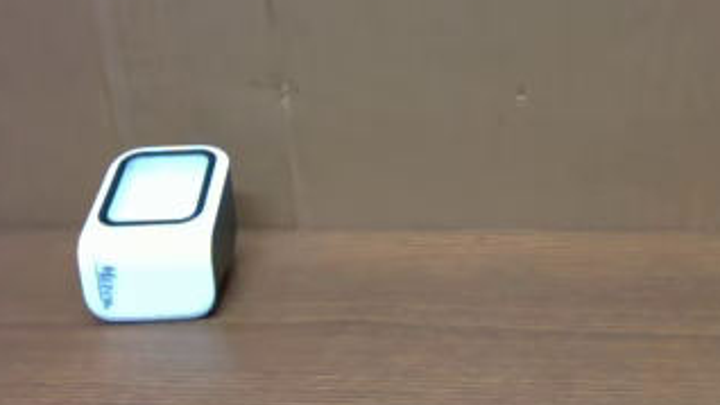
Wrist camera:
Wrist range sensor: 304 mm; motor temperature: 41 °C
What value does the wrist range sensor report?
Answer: The wrist range sensor reports 304 mm.
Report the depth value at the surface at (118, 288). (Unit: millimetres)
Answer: 514 mm
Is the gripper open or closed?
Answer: Can't tell, it isn't in view
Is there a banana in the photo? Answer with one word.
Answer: No
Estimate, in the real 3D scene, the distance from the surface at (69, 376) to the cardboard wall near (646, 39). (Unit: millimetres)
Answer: 471 mm
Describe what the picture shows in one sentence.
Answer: A white, rounded boxy object with a dark-rimmed panel on top sits on a brown wood-grain surface in front of a plain brownish wall.
